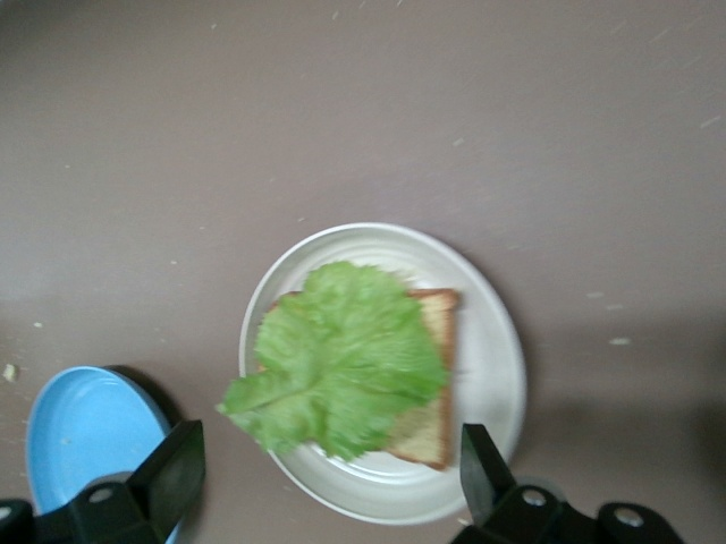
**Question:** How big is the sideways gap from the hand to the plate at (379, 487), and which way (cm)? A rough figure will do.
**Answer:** right 2 centimetres

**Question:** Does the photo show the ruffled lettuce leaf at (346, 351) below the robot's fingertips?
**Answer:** no

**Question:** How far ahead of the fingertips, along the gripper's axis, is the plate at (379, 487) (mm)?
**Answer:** 127 millimetres

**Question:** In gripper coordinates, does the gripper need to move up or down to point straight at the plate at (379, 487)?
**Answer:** down

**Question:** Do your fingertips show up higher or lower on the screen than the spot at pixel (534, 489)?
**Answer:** higher

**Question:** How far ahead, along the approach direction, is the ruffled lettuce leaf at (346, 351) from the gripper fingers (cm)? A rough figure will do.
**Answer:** 10 centimetres

